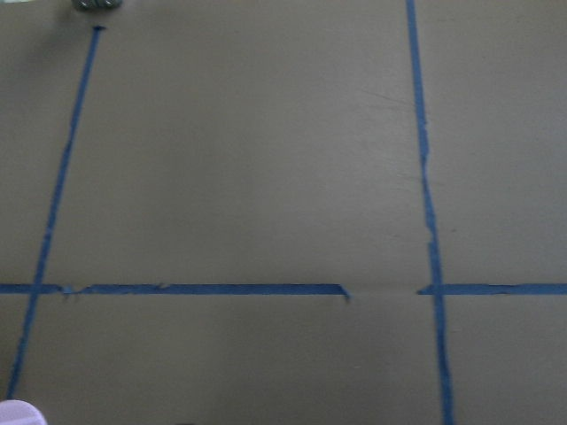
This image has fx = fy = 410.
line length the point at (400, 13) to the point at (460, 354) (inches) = 15.1
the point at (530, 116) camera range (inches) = 17.0
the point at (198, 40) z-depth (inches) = 19.4
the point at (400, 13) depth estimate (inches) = 19.1
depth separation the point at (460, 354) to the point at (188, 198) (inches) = 2.6
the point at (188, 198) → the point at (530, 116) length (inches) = 14.6
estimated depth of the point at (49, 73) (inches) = 19.5
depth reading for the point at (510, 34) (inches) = 18.3
